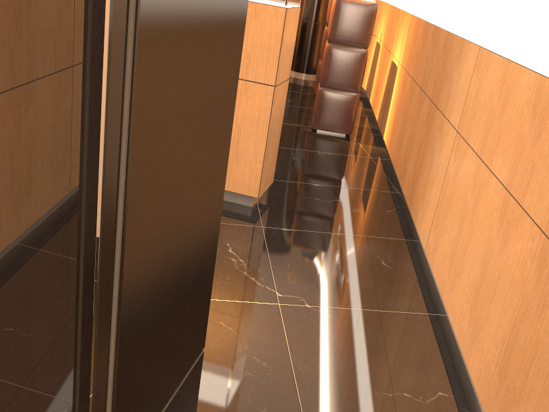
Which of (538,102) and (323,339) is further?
(323,339)

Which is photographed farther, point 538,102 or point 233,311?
point 233,311

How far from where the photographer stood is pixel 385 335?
3112mm

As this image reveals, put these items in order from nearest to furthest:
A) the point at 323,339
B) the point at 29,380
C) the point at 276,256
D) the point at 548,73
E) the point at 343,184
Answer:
the point at 29,380 < the point at 548,73 < the point at 323,339 < the point at 276,256 < the point at 343,184

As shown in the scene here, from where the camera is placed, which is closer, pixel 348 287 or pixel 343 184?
pixel 348 287

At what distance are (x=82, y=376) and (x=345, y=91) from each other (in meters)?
6.16

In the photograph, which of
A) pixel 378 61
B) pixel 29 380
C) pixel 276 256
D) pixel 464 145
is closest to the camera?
pixel 29 380

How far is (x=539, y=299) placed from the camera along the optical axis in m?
2.14

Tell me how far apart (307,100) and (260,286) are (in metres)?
5.41

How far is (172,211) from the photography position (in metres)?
0.88

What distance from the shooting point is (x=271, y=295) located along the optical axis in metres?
3.32

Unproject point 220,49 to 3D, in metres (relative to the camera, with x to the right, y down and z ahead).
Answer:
(-0.08, -0.24, 0.91)

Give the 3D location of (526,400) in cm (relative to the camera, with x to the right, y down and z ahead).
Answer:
(91, 70, 211)

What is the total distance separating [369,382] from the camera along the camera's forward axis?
2.72 meters

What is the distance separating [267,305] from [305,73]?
7283 mm

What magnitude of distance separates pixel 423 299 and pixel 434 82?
1793 millimetres

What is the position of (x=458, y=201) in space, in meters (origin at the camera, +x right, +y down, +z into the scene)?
(1.05, -0.03, 3.36)

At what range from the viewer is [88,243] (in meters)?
0.70

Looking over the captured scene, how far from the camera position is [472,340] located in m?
2.76

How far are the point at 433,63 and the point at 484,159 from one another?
1.85 m

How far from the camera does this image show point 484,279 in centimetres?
274

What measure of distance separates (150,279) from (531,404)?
173 cm

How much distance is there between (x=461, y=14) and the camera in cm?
402
